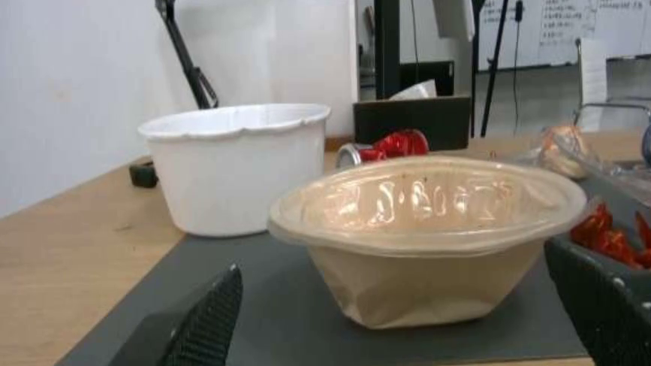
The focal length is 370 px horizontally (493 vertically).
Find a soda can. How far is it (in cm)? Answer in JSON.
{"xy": [383, 146], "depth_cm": 53.0}
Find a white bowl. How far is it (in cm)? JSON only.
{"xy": [236, 164], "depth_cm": 37.2}
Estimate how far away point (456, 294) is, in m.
0.23
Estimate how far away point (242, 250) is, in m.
0.38
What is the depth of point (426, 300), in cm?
23.3
